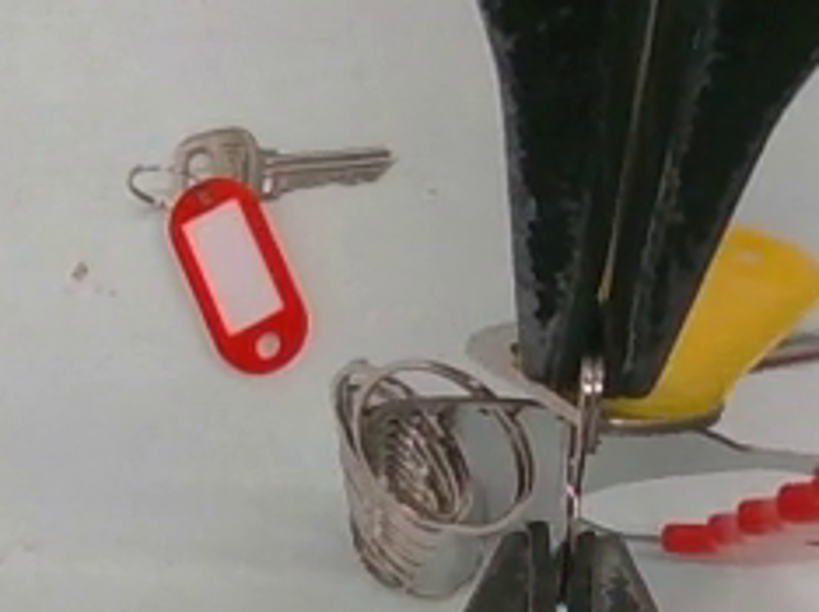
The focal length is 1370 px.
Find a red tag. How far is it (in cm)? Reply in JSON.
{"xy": [222, 236], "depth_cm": 31.3}
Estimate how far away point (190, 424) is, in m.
0.31
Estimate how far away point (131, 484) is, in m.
0.31
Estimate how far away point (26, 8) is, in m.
0.34
